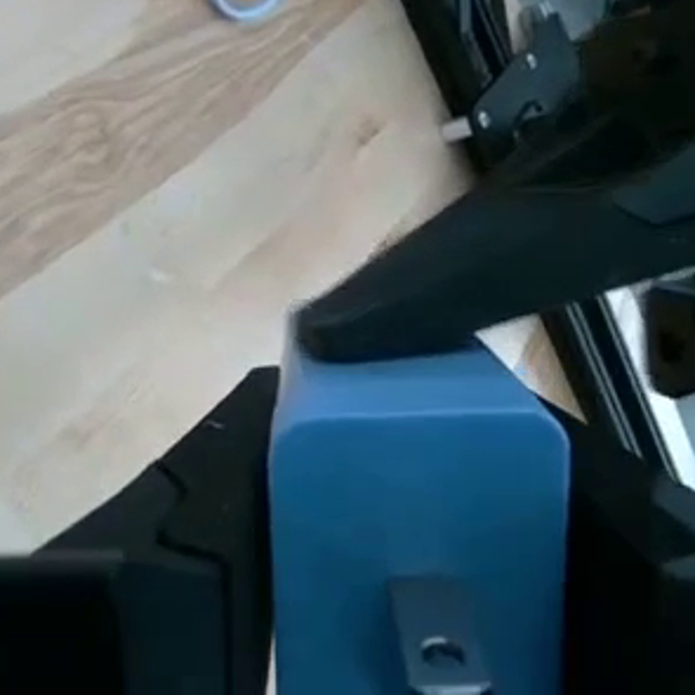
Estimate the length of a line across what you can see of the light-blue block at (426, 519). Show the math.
Actual span ≈ 2.7 cm
Opposite edges: (272, 519), (564, 519)
Span in the image = 564 - 272 = 292 px
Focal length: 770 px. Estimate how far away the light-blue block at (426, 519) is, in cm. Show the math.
Depth = focal length · actual span / span in the image = 770 · 2.7 / 292 = 7.1 cm
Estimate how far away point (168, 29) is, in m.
0.303
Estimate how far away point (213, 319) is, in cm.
29.2
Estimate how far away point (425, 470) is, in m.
0.071
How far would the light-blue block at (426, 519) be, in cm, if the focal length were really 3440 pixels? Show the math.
Depth = focal length · actual span / span in the image = 3440 · 2.7 / 292 = 31.8 cm
